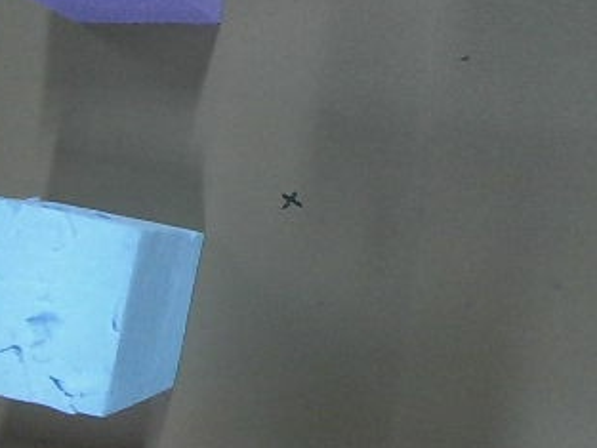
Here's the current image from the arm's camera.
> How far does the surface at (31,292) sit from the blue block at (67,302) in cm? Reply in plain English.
They're about 1.3 cm apart.
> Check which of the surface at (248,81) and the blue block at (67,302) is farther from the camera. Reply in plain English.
My answer is the surface at (248,81).
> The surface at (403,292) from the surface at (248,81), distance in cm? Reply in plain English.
10.1 cm
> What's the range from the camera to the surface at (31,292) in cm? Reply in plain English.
I'd say 29.8 cm.
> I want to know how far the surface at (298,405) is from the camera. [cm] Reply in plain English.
Roughly 33.7 cm.
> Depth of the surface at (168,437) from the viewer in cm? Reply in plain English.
Roughly 34.8 cm from the viewpoint.
